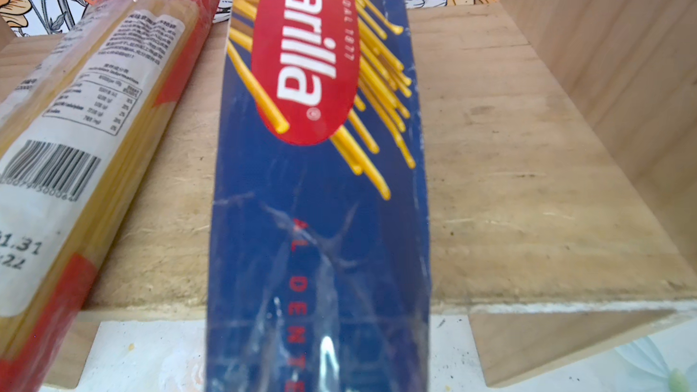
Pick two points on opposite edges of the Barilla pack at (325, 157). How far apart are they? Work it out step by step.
Real size ~ 5.0 cm
Opposite edges: (217, 155), (422, 160)
Apparent size = sqrt((422 - 217)**2 + (160 - 155)**2) = 205 px
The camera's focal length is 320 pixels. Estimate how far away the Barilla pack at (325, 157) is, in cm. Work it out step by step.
Distance = focal length * real size / apparent size = 320 * 5.0 / 205 = 7.8 cm
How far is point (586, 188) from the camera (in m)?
0.136
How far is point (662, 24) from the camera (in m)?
0.121
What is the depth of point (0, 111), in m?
0.143
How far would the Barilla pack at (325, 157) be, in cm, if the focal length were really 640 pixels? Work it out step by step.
Distance = focal length * real size / apparent size = 640 * 5.0 / 205 = 15.6 cm
